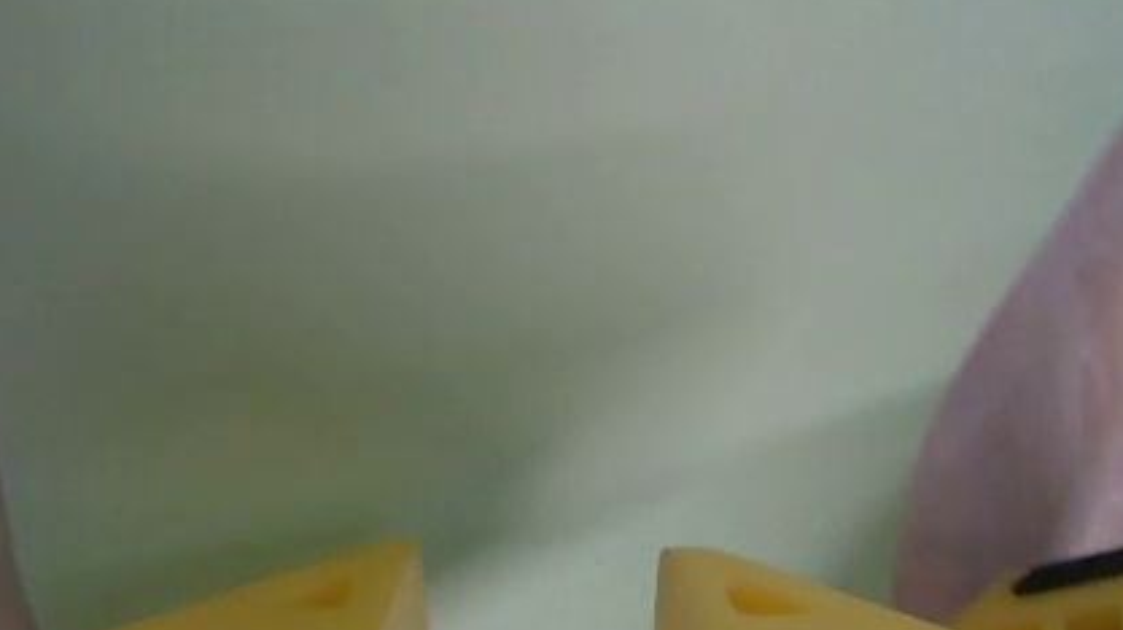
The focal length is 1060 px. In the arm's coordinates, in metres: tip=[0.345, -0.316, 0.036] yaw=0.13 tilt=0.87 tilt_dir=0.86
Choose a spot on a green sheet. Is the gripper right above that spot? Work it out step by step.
Green sheet: pixel (537, 17)
Going straight down, the gripper lands at: (444, 562)
Error right in the image ≈ 0.008 m
Error up in the image ≈ 0.055 m
Image right, in the arm's axes = (cos(yaw), sin(yaw)) = (cos(0.13), sin(0.13)) = (0.992, 0.130)
Image up, in the arm's axes = (-sin(yaw), cos(yaw)) = (-0.130, 0.992)
Move = error right × image right + error up × image up = 0.008 × (0.992, 0.130) + 0.055 × (-0.130, 0.992) = (0.001, 0.056) m
Goal = tip + move = (0.345, -0.316) + (0.001, 0.056) = (0.346, -0.260) m
Length of the move = √(0.001² + 0.056²) = 0.056 m
Lined up (within 0.02 m)? 0.056 ≥ 0.02, so no
